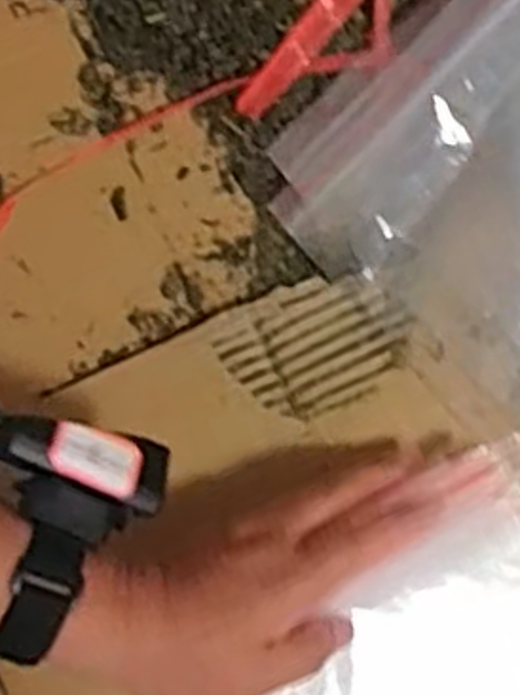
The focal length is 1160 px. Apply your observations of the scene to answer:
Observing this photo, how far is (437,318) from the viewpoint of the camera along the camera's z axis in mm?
563

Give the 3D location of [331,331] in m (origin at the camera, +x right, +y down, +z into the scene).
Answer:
(0.035, -0.008, 0.572)

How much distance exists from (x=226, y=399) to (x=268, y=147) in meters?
0.130

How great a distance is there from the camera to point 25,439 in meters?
0.464

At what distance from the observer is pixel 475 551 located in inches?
20.54

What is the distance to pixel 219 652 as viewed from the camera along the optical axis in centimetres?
47.3

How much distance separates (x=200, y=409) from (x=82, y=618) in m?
0.127

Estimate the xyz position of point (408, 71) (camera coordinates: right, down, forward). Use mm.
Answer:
(73, -134, 553)

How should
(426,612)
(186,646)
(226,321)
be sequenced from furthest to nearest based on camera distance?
(226,321) > (426,612) > (186,646)

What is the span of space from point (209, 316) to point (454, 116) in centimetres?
15.6

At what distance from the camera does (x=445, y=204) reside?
0.555 metres

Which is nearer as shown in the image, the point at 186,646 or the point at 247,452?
the point at 186,646

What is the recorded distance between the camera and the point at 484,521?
0.520m

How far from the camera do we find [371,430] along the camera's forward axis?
0.563 m

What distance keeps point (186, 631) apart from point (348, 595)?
0.077m

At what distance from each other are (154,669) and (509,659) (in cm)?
16.2

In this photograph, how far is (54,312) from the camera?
58.7 centimetres

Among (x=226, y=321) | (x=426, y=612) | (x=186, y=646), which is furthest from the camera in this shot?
(x=226, y=321)

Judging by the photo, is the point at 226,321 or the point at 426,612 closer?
the point at 426,612

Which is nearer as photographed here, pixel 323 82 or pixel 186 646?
pixel 186 646

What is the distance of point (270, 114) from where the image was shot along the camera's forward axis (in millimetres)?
588

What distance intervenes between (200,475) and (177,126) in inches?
7.06

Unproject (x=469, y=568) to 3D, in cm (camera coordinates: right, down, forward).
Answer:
(9.2, 9.5, 52.4)
